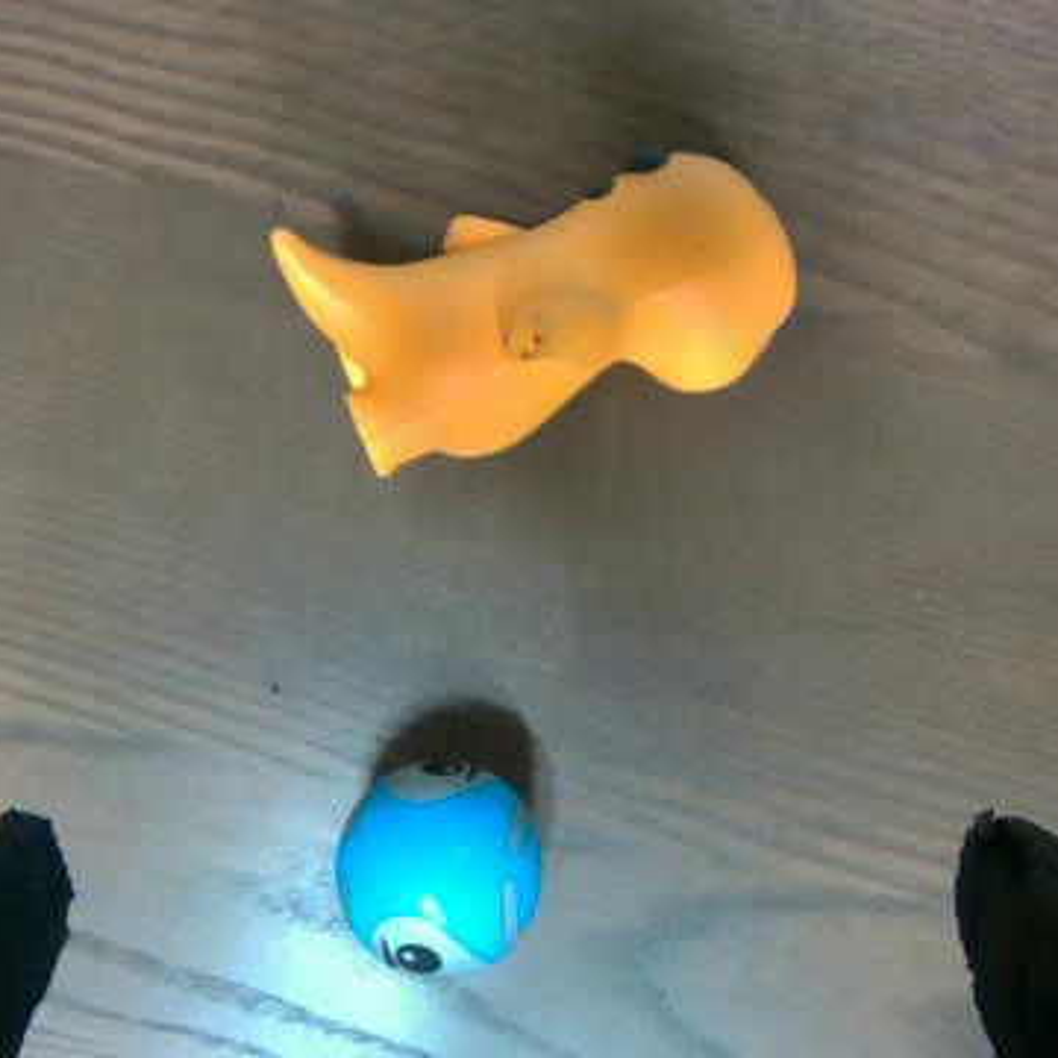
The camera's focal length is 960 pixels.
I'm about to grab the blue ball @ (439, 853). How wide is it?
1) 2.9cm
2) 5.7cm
2)

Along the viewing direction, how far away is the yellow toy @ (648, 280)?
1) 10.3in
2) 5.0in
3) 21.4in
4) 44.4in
1)

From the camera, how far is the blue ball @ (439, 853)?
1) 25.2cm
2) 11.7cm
1)

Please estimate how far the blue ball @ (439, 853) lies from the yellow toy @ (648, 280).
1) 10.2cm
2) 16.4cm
2)

